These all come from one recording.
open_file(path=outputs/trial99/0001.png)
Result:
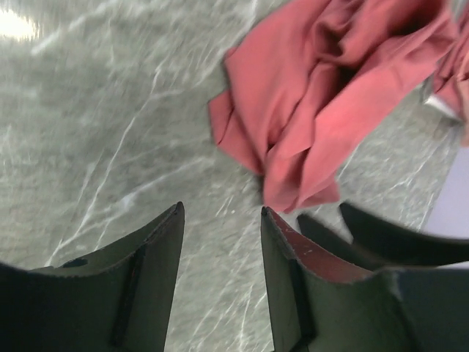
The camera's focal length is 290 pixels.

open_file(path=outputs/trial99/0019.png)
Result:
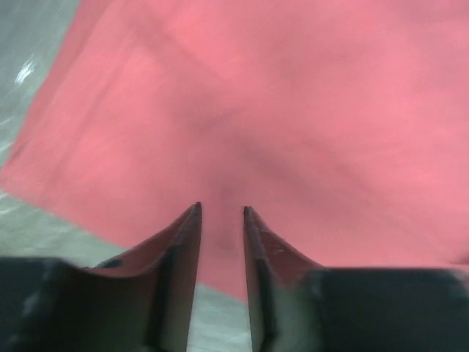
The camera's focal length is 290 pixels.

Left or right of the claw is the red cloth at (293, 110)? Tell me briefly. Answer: I'd say right.
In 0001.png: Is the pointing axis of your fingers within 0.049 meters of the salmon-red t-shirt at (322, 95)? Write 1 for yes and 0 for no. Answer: 0
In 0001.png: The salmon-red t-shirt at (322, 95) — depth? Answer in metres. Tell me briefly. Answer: I'd say 0.267 meters.
